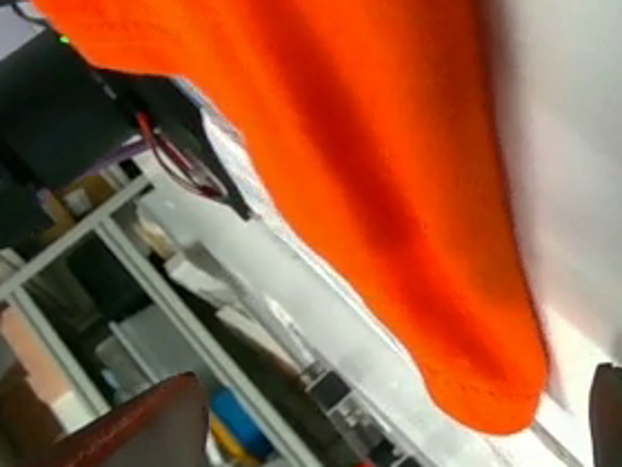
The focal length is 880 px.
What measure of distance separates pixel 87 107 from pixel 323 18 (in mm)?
299

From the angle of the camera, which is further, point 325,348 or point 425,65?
point 325,348

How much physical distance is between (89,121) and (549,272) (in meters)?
0.309

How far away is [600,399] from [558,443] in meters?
0.100

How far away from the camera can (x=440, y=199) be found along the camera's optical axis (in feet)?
0.459

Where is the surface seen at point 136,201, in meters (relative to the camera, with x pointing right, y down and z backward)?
(-0.477, -0.088, -2.539)

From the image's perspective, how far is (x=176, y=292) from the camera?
7.917 feet

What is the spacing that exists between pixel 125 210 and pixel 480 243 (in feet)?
8.032

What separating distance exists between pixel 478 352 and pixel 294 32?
81mm

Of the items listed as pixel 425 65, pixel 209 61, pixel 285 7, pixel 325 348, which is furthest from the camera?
pixel 325 348

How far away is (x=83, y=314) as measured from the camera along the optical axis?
8.205 feet

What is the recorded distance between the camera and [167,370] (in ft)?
7.641

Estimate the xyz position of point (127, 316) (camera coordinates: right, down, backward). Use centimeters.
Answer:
(-48.6, 22.6, -244.3)

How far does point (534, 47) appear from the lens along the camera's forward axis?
3.86 inches

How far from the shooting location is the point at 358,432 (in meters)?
0.852

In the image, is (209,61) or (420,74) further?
(209,61)

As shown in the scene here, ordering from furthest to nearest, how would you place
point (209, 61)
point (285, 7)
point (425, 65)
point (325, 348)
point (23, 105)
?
point (325, 348) → point (23, 105) → point (209, 61) → point (285, 7) → point (425, 65)

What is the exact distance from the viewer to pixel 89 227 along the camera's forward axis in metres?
2.527

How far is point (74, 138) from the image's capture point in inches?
16.30

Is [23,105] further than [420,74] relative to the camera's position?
Yes

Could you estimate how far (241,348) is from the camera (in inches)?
92.01

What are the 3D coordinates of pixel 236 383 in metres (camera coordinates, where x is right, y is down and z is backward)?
(-0.180, 0.374, -2.218)

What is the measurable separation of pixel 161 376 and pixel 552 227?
7.440 ft
